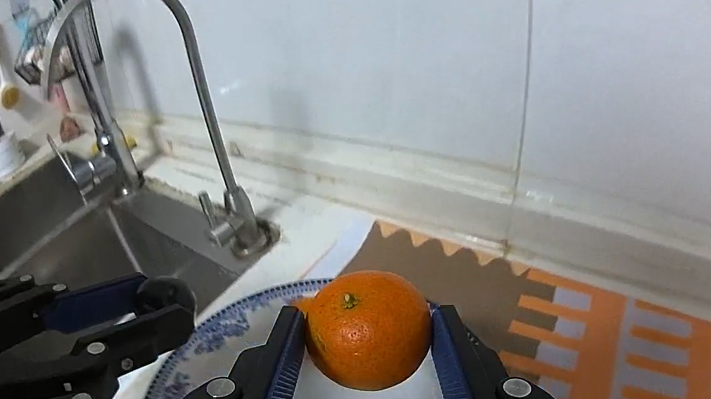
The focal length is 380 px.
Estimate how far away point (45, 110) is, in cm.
68.4
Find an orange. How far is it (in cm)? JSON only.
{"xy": [370, 318], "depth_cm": 10.8}
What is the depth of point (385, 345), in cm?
10.6
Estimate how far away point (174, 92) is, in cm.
44.5
